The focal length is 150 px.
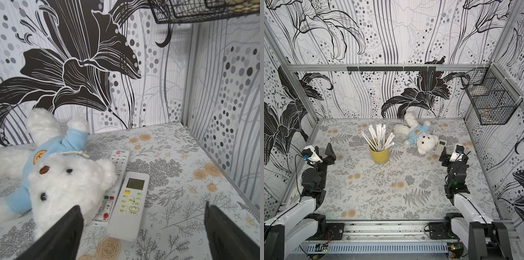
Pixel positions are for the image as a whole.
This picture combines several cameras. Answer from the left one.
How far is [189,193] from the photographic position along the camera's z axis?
30.3 cm

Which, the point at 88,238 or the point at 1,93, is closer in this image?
the point at 88,238

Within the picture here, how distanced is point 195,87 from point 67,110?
45.1cm

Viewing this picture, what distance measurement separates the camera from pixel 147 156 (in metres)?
0.41

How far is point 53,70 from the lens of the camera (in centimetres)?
46.0

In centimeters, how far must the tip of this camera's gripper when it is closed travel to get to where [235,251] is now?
5.0

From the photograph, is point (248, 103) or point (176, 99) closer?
point (248, 103)

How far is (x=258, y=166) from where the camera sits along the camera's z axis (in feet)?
0.97

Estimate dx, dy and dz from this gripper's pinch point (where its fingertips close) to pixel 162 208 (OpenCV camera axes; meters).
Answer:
(0.055, 0.094, 0.187)

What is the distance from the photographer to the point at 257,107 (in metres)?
0.28

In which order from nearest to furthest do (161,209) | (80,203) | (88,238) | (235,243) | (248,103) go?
(235,243) < (80,203) < (88,238) < (161,209) < (248,103)

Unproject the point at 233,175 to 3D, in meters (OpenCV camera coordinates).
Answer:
(0.282, 0.114, 0.368)

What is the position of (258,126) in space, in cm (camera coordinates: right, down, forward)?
(27.6, -0.8, 28.4)

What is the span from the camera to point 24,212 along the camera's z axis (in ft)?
0.96

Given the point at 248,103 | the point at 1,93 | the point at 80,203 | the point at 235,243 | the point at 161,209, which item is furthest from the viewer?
the point at 1,93

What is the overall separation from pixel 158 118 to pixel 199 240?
0.40m

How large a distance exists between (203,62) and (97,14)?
334 mm

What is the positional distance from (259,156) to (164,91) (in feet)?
1.11

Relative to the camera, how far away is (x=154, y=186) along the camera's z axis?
1.064 ft

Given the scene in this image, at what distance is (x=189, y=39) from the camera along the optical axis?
1.479ft

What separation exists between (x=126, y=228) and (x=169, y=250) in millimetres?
75

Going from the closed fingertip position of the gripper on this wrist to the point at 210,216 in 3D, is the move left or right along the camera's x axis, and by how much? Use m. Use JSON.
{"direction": "right", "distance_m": 0.038}

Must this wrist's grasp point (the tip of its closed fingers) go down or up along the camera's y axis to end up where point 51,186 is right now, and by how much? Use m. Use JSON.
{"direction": "down", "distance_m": 0.028}

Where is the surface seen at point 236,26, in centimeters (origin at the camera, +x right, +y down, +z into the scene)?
(24.3, -22.0, 30.7)

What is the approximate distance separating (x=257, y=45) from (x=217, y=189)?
0.954ft

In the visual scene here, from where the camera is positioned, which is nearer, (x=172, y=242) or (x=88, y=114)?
(x=172, y=242)

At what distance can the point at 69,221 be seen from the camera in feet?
0.27
